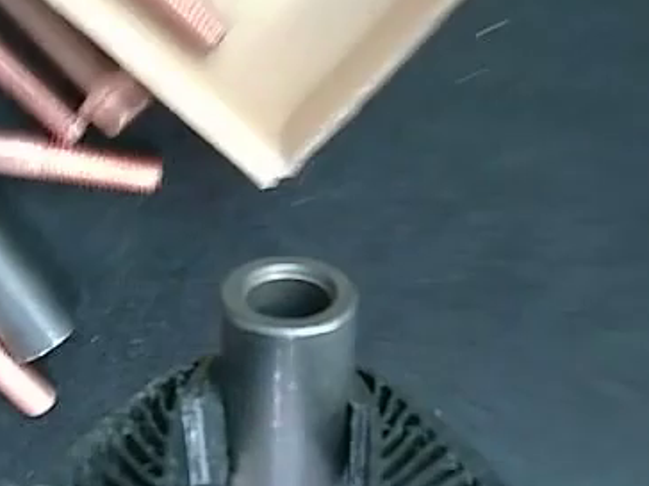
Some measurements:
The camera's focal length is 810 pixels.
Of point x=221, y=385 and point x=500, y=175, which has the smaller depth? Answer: point x=221, y=385
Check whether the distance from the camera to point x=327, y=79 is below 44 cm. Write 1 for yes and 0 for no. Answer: 1
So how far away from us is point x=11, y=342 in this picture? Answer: around 21.0 cm
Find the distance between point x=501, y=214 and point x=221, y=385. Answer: around 12.6 cm
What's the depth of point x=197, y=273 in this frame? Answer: around 21.8 cm
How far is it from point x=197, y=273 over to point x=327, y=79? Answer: around 6.2 cm
